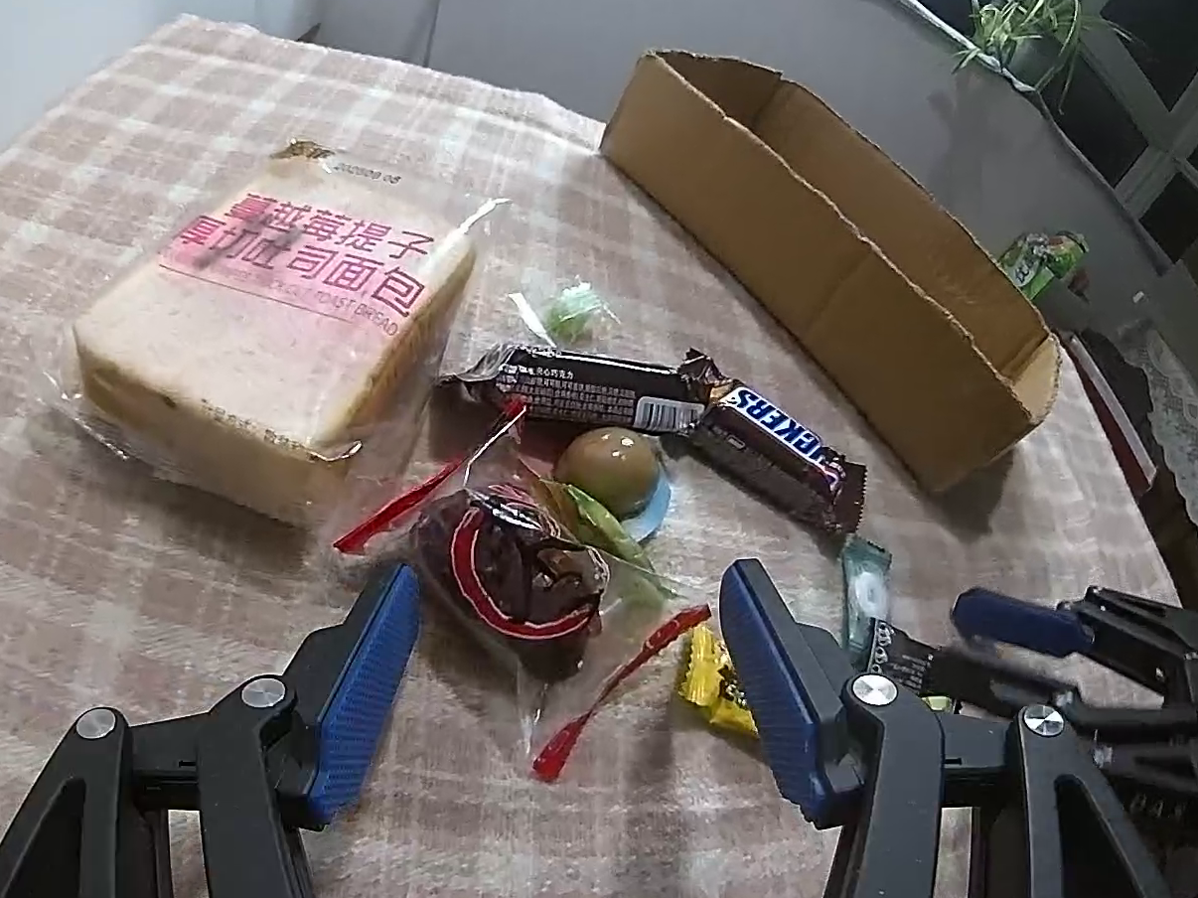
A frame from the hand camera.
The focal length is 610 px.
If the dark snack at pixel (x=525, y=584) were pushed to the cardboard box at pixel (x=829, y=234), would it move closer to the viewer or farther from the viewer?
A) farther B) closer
A
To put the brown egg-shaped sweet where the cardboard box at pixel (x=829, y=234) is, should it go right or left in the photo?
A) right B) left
A
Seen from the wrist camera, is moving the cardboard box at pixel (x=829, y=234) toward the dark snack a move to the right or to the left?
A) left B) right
A
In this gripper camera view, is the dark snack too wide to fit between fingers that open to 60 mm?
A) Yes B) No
B
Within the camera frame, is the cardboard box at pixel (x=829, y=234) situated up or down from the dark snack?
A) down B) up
B
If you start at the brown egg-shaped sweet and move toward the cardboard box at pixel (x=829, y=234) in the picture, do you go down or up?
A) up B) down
A
